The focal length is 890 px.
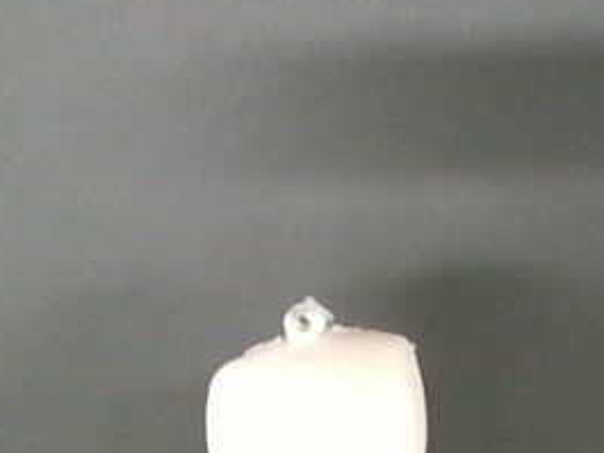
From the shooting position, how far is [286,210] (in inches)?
8.20

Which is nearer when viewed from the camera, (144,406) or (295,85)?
(295,85)

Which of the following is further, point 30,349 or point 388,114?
point 30,349

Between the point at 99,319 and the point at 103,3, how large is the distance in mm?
75

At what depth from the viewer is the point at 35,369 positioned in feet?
0.735

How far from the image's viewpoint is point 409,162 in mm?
203

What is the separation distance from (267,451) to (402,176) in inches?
3.68

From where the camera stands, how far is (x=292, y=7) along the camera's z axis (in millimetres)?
196

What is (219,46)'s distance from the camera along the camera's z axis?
7.84 inches

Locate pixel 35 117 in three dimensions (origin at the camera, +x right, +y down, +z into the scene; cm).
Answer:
(-6.0, -2.5, 20.7)

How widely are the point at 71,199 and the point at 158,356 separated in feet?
0.142

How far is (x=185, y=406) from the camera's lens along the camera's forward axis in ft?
0.735

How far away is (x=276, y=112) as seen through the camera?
202 mm

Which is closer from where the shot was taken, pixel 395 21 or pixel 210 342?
pixel 395 21

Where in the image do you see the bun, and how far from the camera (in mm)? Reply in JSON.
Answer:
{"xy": [317, 447], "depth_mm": 124}

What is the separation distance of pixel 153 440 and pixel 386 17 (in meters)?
0.119

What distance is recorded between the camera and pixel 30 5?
0.200 metres

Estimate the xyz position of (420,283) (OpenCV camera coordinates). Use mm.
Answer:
(29, 14, 211)
